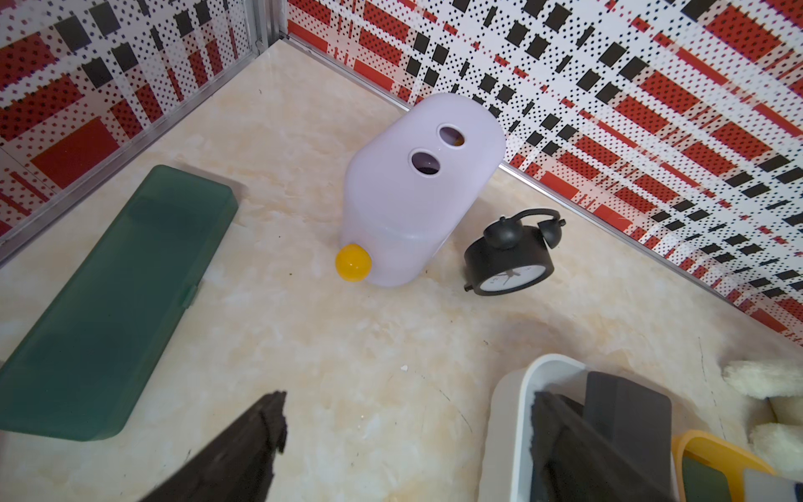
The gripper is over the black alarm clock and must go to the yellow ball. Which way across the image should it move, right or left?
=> left
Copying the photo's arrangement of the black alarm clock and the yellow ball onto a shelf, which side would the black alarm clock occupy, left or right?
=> right
